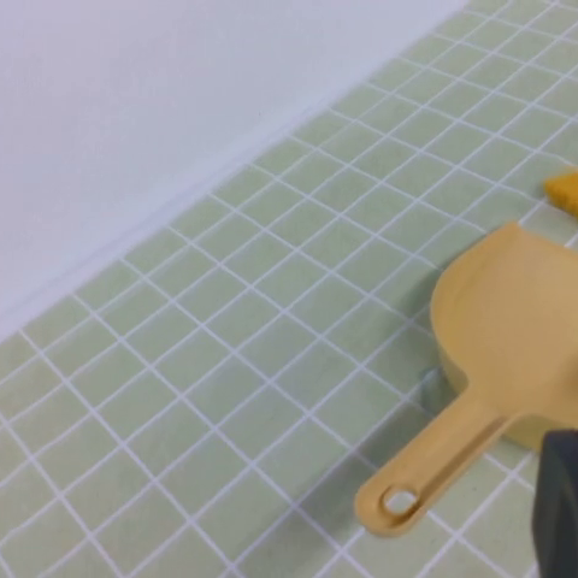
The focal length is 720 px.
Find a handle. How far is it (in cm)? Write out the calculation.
Position in the image: (393, 500)
Endpoints: (409, 442), (450, 483)
Apparent size = √((450 − 409)² + (483 − 442)²) = 58 px
Physical size ≈ 3.1 cm
Depth = focal length × physical size ÷ apparent size = 720 × 3.1 ÷ 58 = 38.5 cm
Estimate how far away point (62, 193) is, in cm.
60.2
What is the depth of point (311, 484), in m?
0.459
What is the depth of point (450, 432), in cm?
40.1
